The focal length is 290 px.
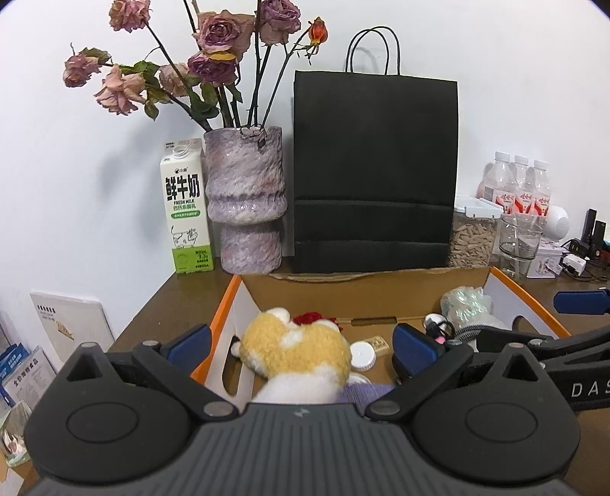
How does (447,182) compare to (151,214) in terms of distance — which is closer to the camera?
(447,182)

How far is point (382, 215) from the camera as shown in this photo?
1.392ft

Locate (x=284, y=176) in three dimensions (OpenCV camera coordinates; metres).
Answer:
(-0.031, -0.135, 0.473)

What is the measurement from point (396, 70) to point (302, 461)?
1.867 ft

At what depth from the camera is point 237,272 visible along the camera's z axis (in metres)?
0.472

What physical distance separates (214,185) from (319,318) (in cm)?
25.7

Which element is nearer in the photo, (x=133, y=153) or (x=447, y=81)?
(x=447, y=81)

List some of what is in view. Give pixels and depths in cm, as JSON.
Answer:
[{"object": "fuzzy yellow-white plush toy", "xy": [301, 352], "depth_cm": 20.2}]

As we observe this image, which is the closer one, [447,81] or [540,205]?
[447,81]

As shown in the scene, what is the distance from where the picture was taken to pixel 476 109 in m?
0.438

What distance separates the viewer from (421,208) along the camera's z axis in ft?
1.353

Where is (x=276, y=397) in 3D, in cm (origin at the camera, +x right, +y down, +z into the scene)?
(-1.8, 9.9, 18.0)

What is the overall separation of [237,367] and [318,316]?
0.351ft

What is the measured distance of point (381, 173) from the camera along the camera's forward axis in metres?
0.402

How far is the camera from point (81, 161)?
1.681ft

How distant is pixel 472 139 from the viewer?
464 millimetres

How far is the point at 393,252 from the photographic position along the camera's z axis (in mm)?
442

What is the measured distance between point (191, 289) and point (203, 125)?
0.261 meters
